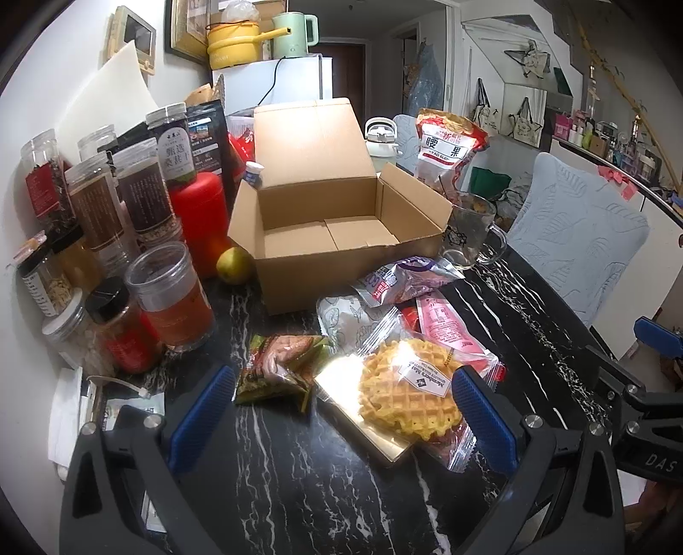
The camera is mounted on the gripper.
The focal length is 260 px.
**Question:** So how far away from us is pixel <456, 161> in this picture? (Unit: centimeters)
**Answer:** 43.4 centimeters

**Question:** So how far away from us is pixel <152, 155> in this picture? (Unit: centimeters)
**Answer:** 20.8 centimeters

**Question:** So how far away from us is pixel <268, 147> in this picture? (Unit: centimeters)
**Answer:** 45.5 centimeters

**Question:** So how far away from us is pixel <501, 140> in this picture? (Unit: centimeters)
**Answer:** 179.2 centimeters

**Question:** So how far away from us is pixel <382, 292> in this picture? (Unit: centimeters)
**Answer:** 26.8 centimeters

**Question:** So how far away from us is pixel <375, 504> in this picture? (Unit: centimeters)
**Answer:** 16.0 centimeters

